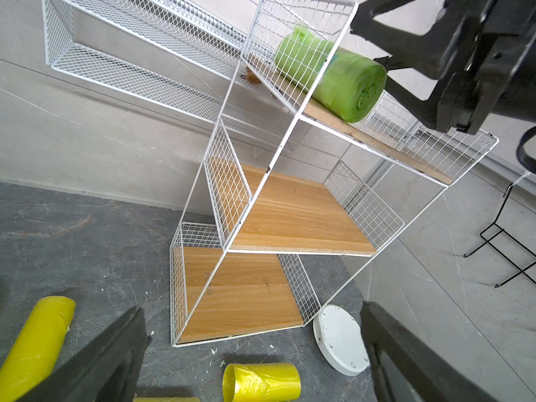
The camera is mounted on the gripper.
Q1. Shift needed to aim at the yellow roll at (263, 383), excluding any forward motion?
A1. In the plane normal to the approach direction, the tool must move to align with the yellow roll at (263, 383) by 14 millimetres to the right and 328 millimetres down.

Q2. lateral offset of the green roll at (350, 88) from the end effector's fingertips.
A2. Seen from the wrist camera, the green roll at (350, 88) is offset from the fingertips by 83 millimetres to the right.

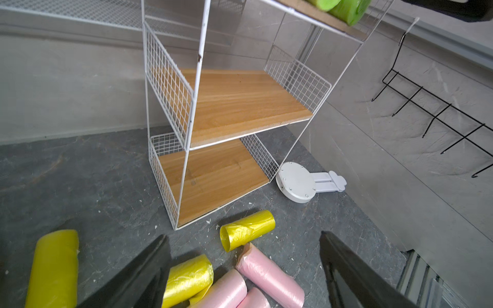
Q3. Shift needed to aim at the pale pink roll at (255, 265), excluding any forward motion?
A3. In the plane normal to the approach direction, the tool must move to align with the pale pink roll at (255, 265) by 20 millimetres to the right and 266 millimetres down.

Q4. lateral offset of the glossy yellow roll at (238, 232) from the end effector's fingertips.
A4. Seen from the wrist camera, the glossy yellow roll at (238, 232) is offset from the fingertips by 15 millimetres to the left.

